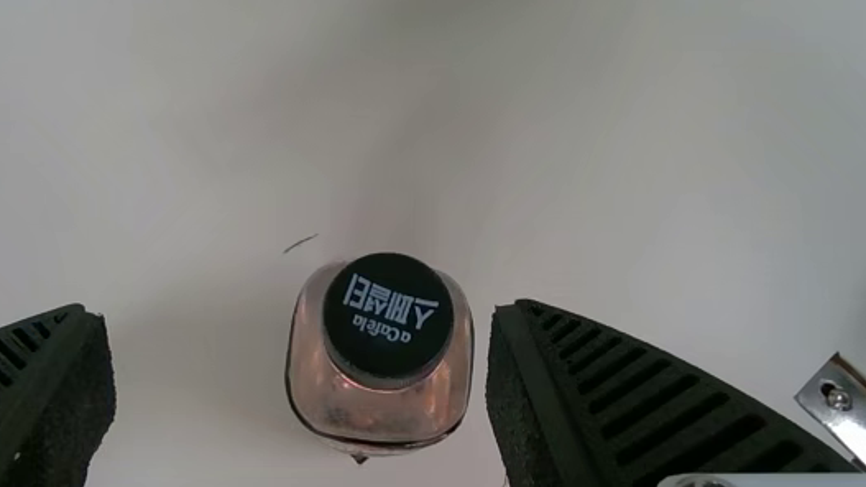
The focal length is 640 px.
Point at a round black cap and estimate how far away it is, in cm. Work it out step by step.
Pixel: (388, 305)
Edges: (324, 316), (452, 316)
Size in pixels = 452 - 324 = 128 px
Actual size ≈ 3.7 cm
Distance = focal length × actual size / size in pixels = 640 × 3.7 / 128 = 18.5 cm
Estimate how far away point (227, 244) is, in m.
0.370
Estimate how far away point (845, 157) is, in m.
0.385
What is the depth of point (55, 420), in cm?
9.5
